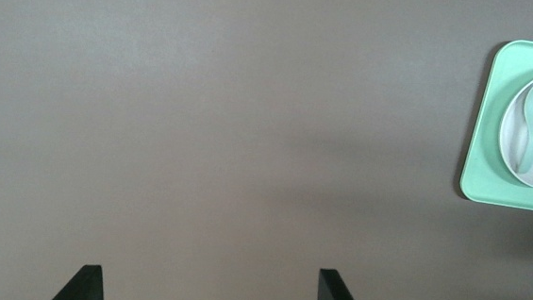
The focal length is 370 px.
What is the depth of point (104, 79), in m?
0.602
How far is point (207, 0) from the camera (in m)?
0.577
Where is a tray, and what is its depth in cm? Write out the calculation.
Location: (488, 182)
Opposite edges: (496, 54), (496, 204)
Span in the image = 204 - 54 = 150 px
Actual span ≈ 24.9 cm
Distance from the camera = focal length · actual span / span in the image = 370 · 24.9 / 150 = 61.4 cm
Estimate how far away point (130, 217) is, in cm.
64.3
